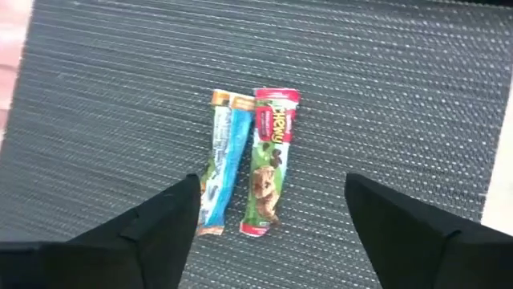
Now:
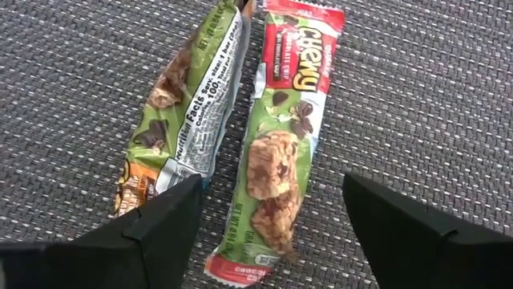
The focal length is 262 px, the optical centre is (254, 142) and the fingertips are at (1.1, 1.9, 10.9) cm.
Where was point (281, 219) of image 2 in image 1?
[268, 206]
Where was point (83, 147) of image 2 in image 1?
[175, 173]
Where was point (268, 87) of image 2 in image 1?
[259, 140]
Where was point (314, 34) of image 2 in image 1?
[280, 110]
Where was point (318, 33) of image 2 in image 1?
[283, 109]
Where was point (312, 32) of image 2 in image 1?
[279, 109]
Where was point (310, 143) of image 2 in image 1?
[281, 169]
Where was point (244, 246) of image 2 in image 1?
[253, 219]
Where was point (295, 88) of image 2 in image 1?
[272, 141]
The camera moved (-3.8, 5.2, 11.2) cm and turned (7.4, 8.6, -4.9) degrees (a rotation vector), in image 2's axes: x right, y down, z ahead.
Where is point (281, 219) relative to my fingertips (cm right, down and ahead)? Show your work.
In image 1: (268, 206)
Lens distortion: small
Corrected for the turn = (268, 206) rotated by (-7.4, -8.6, 4.9) degrees = (221, 243)
Disparity in x = 221 - 281 = -60 px
Pixels from centre = 221 - 254 = -33 px
Depth = (focal length × move right - pixels from centre × move ahead) / disparity = (262 × (-3.8) - (-33) × 11.2) / (-60) = (-995.6 - (-369.6)) / (-60) = -626 / (-60) = 10.4 cm
Right of the camera = (x - centre x) × depth / focal length = (281 - 254) × 10.4 / 262 = 1.1 cm
Down from the camera = (y - centre y) × depth / focal length = (219 - 142) × 10.4 / 262 = 3.1 cm
Offset = (right, down, depth) - fingertips = (1.1, 3.1, 10.4) - (1.1, 1.9, 10.9) = (0.0, 1.2, -0.5) cm
Would closing now pinch that exact spot? yes
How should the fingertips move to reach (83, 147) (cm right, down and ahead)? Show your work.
In image 1: (175, 173)
Lens distortion: small
Corrected for the turn = (175, 173) rotated by (-7.4, -8.6, 4.9) degrees = (123, 202)
Disparity in y = 202 - 147 = 55 px
Pixels from centre = 202 - 142 = 60 px
Depth = (focal length × move down - pixels from centre × move ahead) / disparity = (262 × 5.2 - 60 × 11.2) / 55 = (1362.4 - 672) / 55 = 690.4 / 55 = 12.6 cm
Right of the camera = (x - centre x) × depth / focal length = (83 - 254) × 12.6 / 262 = -8.2 cm
Down from the camera = (y - centre y) × depth / focal length = (147 - 142) × 12.6 / 262 = 0.2 cm
Offset = (right, down, depth) - fingertips = (-8.2, 0.2, 12.6) - (1.1, 1.9, 10.9) = (-9.3, -1.7, 1.7) cm
Would closing now pinch that exact spot? no
